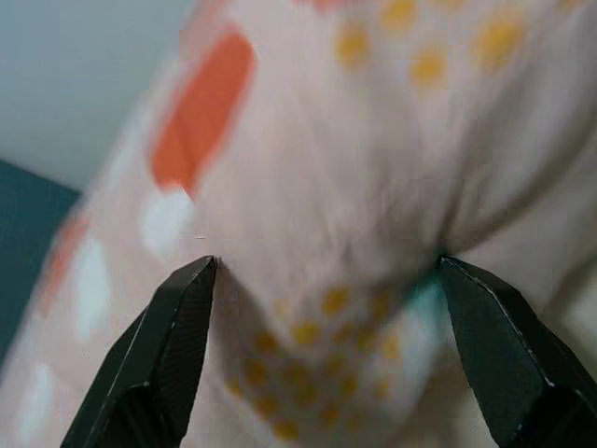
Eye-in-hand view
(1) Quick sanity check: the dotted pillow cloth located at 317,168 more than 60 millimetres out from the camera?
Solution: yes
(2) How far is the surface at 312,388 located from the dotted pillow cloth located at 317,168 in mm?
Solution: 65 millimetres
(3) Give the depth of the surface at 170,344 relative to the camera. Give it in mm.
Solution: 75 millimetres
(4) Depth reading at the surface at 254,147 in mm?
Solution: 102 millimetres
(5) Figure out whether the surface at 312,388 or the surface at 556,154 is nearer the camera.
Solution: the surface at 556,154
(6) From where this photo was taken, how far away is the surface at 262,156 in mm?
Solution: 99 millimetres
